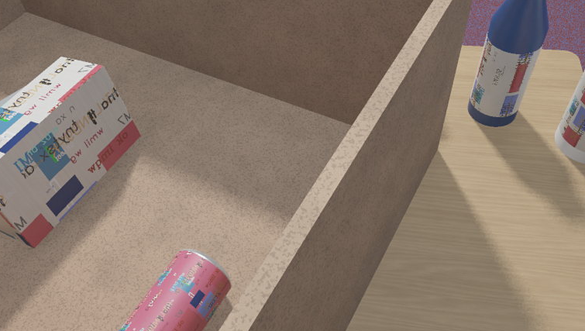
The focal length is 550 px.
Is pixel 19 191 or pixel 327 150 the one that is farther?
pixel 327 150

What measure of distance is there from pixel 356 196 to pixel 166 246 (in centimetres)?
25.3

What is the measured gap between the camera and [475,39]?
186.0cm

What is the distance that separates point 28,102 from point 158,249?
18.0 cm

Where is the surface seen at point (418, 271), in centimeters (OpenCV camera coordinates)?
(11.0, 9.2, 47.7)

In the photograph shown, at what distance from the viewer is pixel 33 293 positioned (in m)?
0.479

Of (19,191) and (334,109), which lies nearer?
(19,191)

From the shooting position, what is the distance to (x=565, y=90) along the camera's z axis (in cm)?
60.8

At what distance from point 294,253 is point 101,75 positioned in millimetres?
351

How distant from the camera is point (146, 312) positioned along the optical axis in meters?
0.406

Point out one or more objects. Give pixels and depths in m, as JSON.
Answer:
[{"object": "bottle", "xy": [510, 53], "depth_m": 0.507}, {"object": "box", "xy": [43, 149], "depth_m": 0.481}]

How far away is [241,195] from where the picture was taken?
536 millimetres

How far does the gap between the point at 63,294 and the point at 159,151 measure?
0.174 meters

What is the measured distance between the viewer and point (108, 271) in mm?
489

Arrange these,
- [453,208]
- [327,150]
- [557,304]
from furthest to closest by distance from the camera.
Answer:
[327,150], [453,208], [557,304]

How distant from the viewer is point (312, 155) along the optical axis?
22.19 inches

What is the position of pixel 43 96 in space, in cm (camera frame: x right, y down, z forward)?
(-22.9, -6.3, 49.9)

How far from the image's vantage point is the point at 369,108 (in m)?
0.298
